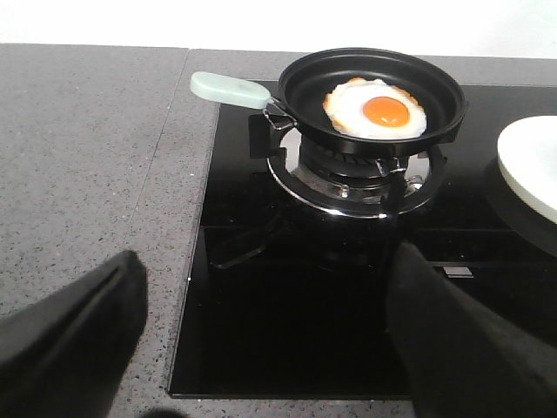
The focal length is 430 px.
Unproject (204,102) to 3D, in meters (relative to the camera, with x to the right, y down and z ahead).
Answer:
(-0.093, -0.109, 0.536)

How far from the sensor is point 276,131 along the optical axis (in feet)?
1.35

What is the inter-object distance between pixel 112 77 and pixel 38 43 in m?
0.17

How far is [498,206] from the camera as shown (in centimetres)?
40.0

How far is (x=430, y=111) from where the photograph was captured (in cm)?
40.1

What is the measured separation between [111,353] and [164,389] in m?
0.21

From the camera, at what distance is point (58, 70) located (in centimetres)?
58.1

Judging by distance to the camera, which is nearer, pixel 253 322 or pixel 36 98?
pixel 253 322

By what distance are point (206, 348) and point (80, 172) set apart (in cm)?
23.6

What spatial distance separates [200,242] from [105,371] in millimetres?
272

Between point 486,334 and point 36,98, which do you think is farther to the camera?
point 36,98

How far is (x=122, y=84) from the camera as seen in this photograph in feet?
1.85

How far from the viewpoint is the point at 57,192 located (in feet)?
1.32

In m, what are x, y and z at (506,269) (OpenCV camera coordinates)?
(0.182, 0.064, 0.344)

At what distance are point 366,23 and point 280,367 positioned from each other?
1.713 feet

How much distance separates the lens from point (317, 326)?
302 mm

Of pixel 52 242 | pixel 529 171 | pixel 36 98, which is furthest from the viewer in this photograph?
pixel 36 98

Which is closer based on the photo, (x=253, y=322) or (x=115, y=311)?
(x=115, y=311)

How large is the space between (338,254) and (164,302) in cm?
14.1

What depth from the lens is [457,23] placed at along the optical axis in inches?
25.05

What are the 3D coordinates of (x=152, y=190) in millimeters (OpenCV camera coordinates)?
(-121, 1, 410)

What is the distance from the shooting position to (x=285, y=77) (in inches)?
15.96

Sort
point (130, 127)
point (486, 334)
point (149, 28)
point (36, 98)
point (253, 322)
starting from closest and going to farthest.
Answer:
point (486, 334) → point (253, 322) → point (130, 127) → point (36, 98) → point (149, 28)
